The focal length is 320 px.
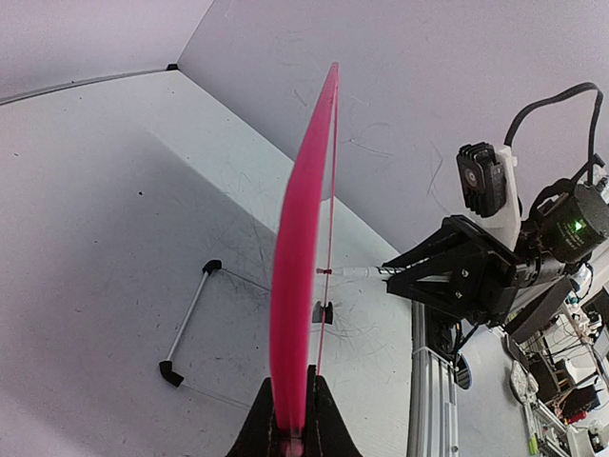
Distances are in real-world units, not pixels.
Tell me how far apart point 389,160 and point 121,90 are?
0.549 meters

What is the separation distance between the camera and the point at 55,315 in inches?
8.51

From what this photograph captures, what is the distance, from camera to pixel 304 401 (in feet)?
0.204

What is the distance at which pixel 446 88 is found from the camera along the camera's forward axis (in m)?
0.571

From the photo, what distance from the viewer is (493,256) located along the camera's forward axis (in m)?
0.228

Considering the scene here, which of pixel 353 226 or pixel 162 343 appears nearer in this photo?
pixel 162 343

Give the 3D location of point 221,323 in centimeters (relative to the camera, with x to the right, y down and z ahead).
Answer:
(-7.9, 10.6, 32.4)

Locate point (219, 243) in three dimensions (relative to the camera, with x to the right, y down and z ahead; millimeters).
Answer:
(-97, 26, 401)

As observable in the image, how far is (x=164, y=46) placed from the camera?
59.6 centimetres

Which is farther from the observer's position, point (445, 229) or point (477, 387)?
point (477, 387)

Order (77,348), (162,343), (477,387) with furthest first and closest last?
(477,387), (162,343), (77,348)

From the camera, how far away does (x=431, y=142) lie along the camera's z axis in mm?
626

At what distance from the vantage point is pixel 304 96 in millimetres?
662

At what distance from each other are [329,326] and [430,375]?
0.210m

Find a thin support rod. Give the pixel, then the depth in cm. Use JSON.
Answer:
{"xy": [187, 318], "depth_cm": 30.3}

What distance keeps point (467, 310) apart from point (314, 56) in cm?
57.5

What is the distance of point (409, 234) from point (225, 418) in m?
0.593

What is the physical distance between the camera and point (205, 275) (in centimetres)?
35.4
